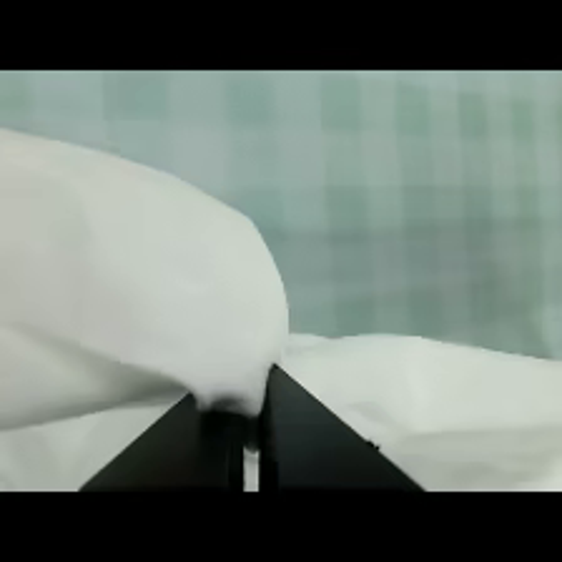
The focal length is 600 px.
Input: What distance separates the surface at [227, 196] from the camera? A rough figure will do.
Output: About 0.38 m.
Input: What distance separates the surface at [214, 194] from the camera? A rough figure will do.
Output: About 0.37 m.
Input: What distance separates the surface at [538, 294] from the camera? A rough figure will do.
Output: About 0.56 m.
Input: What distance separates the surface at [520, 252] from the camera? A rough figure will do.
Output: About 0.55 m.
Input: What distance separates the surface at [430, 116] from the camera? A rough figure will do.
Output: About 0.48 m.
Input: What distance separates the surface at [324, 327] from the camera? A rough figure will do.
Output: About 0.42 m.
